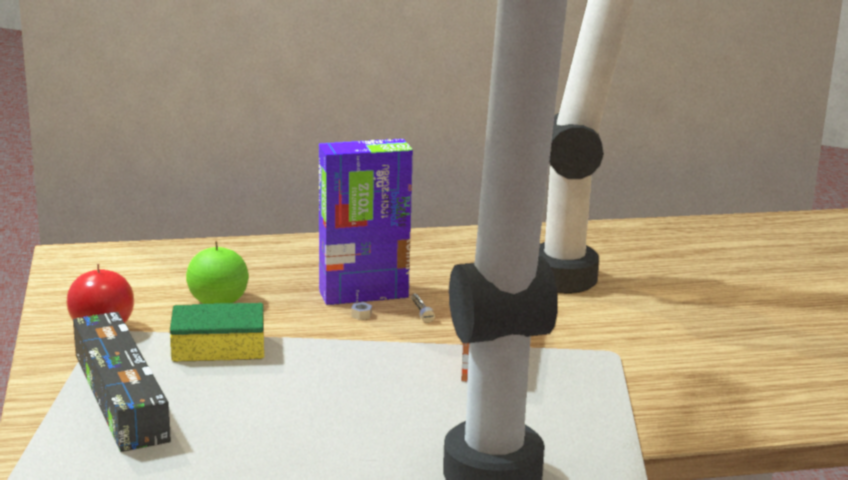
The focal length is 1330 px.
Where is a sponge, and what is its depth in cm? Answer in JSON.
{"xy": [217, 332], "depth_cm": 124.8}
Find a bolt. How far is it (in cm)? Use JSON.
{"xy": [424, 310], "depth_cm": 135.1}
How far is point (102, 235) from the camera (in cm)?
169.6
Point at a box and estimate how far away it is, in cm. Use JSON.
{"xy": [364, 220], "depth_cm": 136.4}
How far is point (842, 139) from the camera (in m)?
4.237
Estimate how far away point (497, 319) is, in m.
0.995
